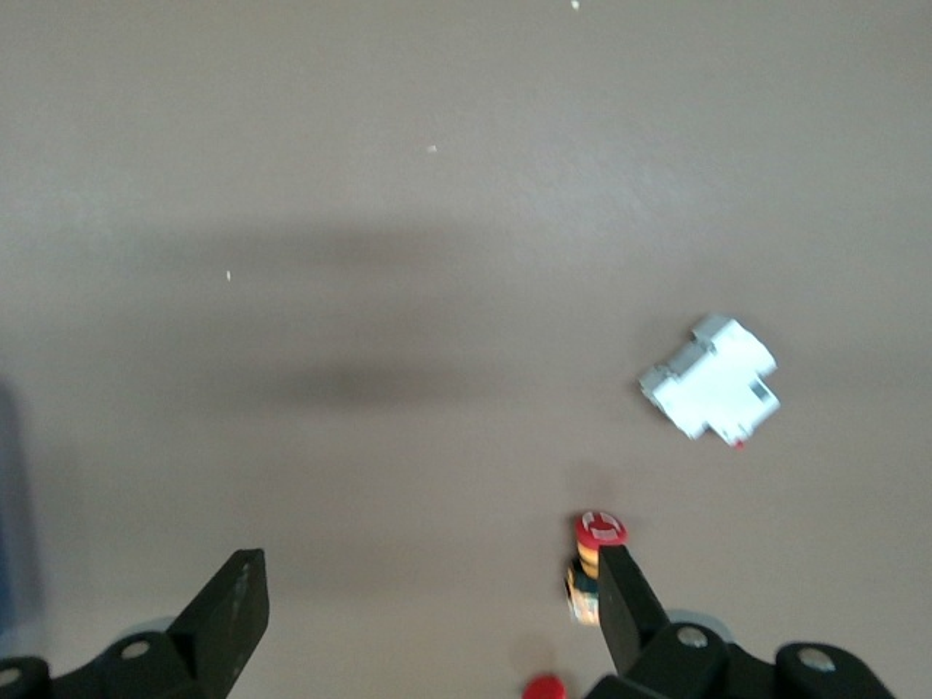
Question: up or down in the cam view to aim at the white breaker at (709, 386)
Answer: To point straight at the white breaker at (709, 386), the robot's hand shifts in its camera picture up.

Question: How far to the side of the end effector does the white breaker at (709, 386) lie?
Answer: For the fingers to line up with the white breaker at (709, 386), the hand should shift 17.5 centimeters to the right.

Question: would 53 centimeters of forward travel leave the gripper short of the white breaker at (709, 386)
Answer: nope

